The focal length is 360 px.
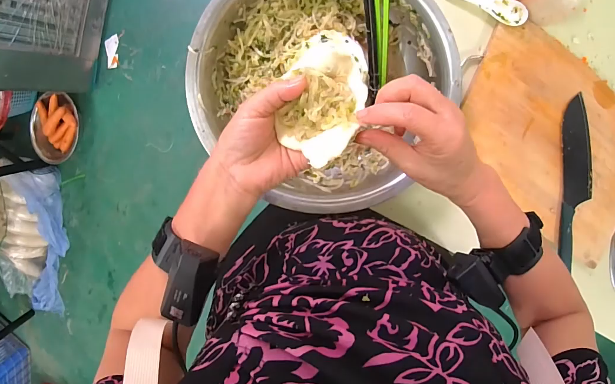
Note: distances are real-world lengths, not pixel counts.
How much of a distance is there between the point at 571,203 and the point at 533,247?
0.285 meters

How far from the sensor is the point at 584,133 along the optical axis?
44.9 centimetres

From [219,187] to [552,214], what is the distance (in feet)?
1.645

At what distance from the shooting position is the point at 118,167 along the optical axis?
129.5 centimetres

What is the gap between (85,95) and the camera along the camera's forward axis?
123.0cm

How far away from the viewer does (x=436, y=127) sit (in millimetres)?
236

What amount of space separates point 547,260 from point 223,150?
304mm

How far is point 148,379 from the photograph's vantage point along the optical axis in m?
0.200

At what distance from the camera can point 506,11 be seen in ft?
1.394

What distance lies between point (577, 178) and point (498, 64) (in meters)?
0.226

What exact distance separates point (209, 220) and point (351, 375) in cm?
17.6

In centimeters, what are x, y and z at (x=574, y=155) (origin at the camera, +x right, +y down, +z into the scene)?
(42.1, -5.9, 45.5)

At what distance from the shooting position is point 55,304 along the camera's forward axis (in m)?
1.467

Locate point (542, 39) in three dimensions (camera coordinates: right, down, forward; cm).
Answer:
(36.3, -23.3, 43.4)

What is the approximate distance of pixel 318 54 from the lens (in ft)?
0.942

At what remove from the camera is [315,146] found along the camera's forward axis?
0.269 meters

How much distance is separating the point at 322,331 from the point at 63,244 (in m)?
1.600

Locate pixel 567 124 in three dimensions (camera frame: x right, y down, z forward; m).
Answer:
(0.404, -0.104, 0.449)
